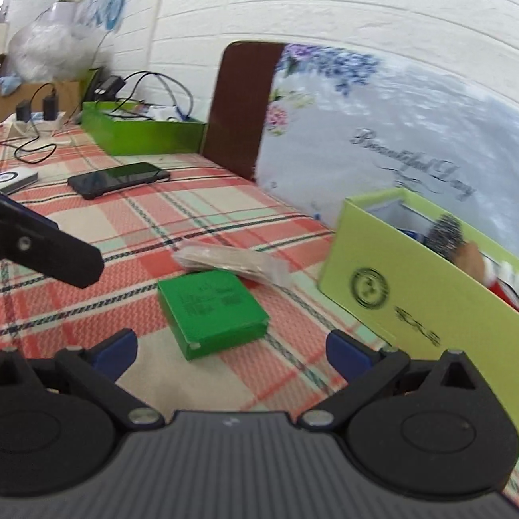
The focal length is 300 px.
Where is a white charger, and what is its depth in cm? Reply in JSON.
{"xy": [10, 180], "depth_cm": 31.9}
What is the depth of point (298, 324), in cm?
22.3
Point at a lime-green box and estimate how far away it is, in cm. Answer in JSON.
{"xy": [409, 304], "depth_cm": 19.5}
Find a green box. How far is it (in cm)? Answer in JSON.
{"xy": [214, 311], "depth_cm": 19.5}
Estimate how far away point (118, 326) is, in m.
0.19
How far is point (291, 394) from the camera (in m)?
0.17
